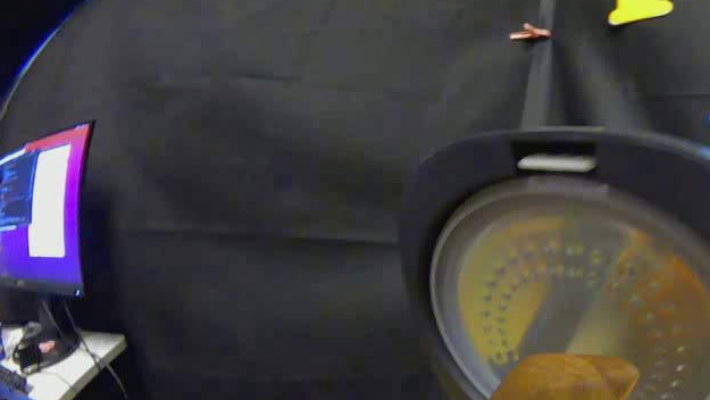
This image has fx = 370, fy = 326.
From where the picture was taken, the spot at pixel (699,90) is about forty-four centimetres away.
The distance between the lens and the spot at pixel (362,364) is ninety-nine centimetres.
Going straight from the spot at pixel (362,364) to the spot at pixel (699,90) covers one hundred seventeen centimetres.
